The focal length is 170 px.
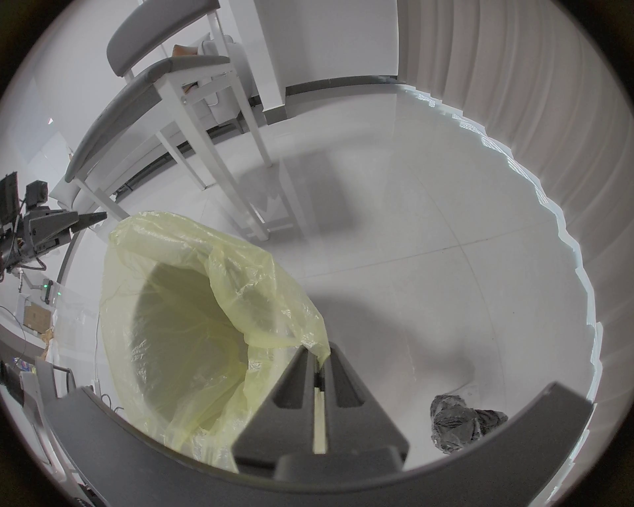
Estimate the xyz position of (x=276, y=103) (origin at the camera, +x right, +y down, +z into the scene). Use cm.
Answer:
(-24.1, -89.9, 80.5)

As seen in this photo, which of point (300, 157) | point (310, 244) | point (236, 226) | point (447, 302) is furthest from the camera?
point (300, 157)

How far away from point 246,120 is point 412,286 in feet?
2.334

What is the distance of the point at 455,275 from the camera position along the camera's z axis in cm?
33.2

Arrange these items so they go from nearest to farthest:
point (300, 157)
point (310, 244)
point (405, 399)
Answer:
1. point (405, 399)
2. point (310, 244)
3. point (300, 157)

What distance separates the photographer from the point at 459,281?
1.064ft

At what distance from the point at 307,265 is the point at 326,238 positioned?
3.43 inches

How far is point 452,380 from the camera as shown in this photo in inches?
9.25

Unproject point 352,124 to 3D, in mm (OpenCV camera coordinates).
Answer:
(184, -657, 736)

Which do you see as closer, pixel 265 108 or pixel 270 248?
pixel 270 248

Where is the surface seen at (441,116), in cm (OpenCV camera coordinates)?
(80.0, -87.9, 74.5)

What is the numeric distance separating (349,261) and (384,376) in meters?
0.258

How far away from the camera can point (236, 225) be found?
0.517 meters

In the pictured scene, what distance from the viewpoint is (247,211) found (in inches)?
14.32

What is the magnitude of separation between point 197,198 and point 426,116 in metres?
1.326

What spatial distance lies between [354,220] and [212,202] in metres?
0.559

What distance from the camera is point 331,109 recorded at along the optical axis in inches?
35.29

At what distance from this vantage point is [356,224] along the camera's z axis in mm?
441

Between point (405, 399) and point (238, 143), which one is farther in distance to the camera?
point (238, 143)

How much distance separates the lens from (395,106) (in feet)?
2.748

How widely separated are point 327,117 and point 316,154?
0.445 meters

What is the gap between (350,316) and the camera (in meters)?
0.340

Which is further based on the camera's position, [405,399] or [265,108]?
[265,108]
